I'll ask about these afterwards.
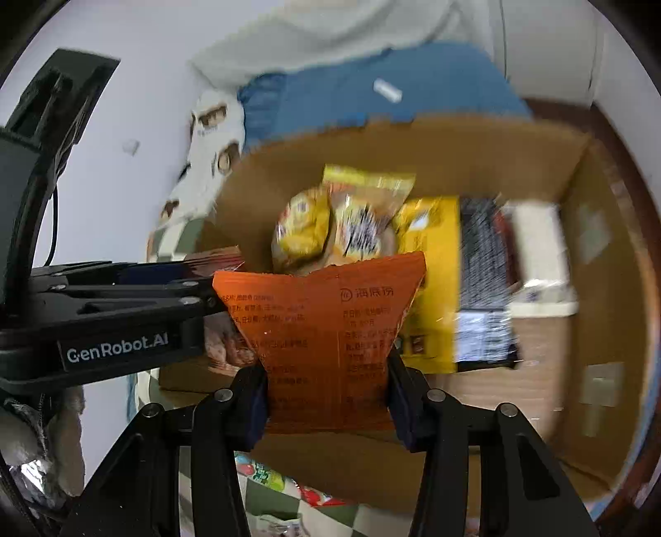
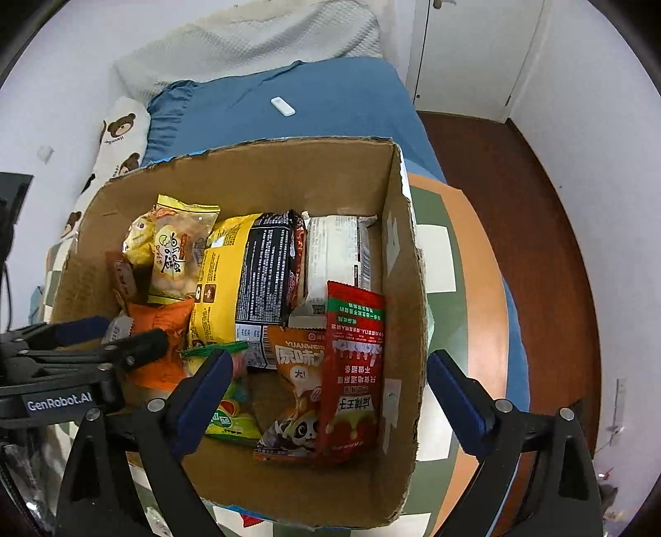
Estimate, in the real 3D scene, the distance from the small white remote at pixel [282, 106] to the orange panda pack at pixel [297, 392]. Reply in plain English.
Just about 998 mm.
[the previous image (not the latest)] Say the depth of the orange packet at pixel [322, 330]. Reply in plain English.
Approximately 94 mm.
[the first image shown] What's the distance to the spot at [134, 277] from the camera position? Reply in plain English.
I'd say 122 mm.
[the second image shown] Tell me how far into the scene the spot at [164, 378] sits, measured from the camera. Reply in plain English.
Depth: 182 mm.
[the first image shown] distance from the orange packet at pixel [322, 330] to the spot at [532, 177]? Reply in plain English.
Roughly 210 mm in a straight line.
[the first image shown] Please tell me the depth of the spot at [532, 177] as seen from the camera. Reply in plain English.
The spot at [532, 177] sits about 150 mm away.
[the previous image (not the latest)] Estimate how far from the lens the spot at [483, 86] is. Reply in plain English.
About 589 mm from the camera.
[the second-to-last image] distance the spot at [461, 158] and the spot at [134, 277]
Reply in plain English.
About 245 mm.
